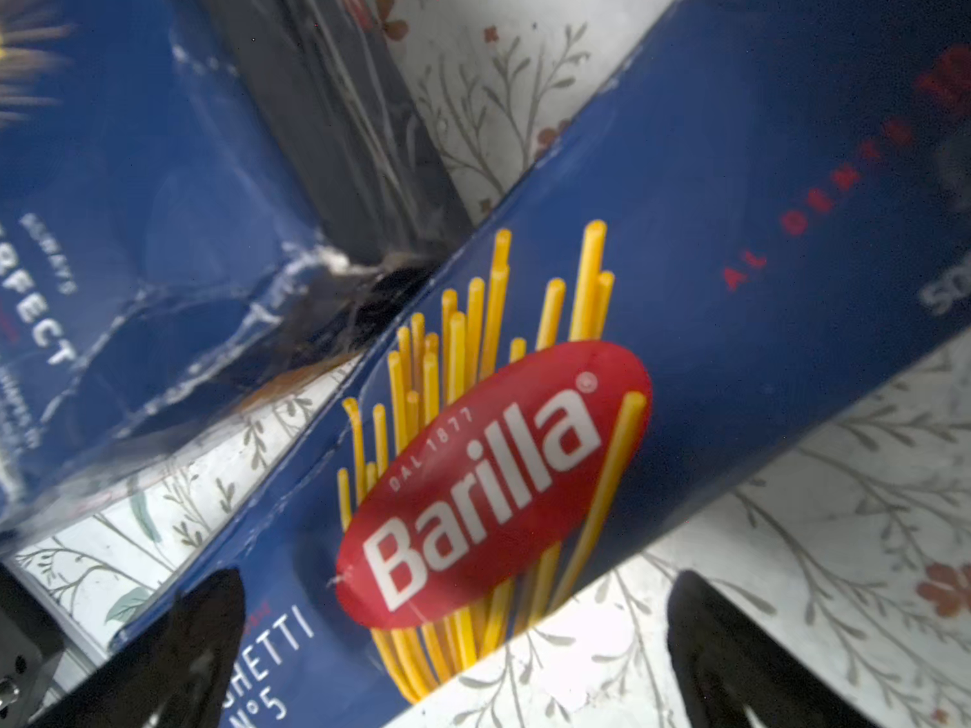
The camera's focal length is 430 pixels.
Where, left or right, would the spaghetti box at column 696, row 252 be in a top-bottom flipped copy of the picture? right
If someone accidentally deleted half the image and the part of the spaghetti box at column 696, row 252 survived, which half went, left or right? left
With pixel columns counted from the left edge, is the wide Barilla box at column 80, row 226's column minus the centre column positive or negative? negative
